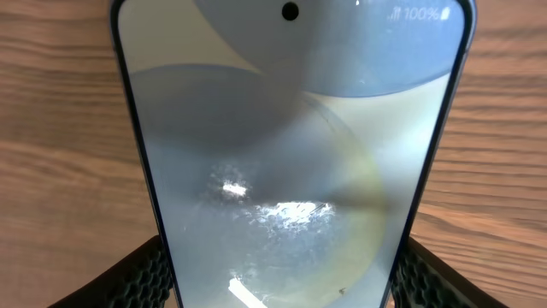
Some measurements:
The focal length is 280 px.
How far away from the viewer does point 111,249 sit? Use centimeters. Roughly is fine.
approx. 18 centimeters
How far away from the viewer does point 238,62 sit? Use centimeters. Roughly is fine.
approx. 6 centimeters
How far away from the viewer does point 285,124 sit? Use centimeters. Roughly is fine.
approx. 7 centimeters
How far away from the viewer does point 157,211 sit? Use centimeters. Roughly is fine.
approx. 8 centimeters
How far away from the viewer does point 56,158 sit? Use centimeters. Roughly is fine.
approx. 15 centimeters
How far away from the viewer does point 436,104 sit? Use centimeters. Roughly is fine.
approx. 6 centimeters
